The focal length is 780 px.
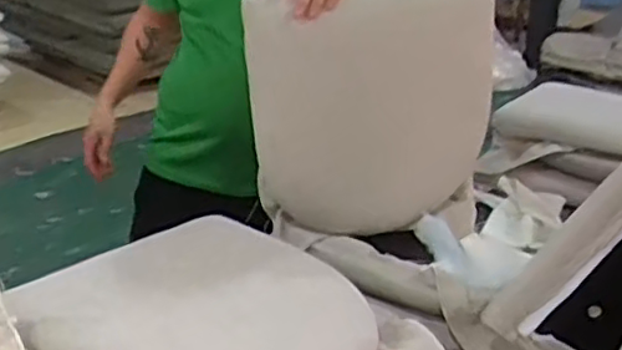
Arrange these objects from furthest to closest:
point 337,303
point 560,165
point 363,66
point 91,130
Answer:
point 560,165 → point 91,130 → point 363,66 → point 337,303

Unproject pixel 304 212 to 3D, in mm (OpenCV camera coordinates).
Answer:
(-13, 73, 1524)

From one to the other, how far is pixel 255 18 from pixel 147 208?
2.017ft

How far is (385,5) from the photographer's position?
1.385m

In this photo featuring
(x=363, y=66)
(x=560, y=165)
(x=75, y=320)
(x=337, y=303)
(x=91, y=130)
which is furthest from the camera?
(x=560, y=165)

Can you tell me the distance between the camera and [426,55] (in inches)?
57.93

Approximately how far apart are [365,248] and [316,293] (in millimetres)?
316

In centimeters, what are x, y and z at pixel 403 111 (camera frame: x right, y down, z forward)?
(17.7, -12.1, 148.2)

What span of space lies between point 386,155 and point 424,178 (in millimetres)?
90

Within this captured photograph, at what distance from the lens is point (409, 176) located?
1.528 metres

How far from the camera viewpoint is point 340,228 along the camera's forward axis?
154.8 centimetres

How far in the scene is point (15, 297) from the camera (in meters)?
1.004

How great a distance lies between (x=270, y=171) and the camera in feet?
4.720

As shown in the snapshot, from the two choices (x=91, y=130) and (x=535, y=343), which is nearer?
(x=535, y=343)

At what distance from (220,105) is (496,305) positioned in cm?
67.5

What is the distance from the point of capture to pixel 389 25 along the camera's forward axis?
1425 millimetres

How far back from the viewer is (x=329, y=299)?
1.100 meters

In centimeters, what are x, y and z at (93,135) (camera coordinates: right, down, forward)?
(-45.4, -8.3, 162.5)

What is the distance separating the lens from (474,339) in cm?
130.8

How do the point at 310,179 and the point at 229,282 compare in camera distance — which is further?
the point at 310,179

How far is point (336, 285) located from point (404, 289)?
219 mm

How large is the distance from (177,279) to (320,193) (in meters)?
0.499

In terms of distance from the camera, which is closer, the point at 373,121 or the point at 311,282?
the point at 311,282
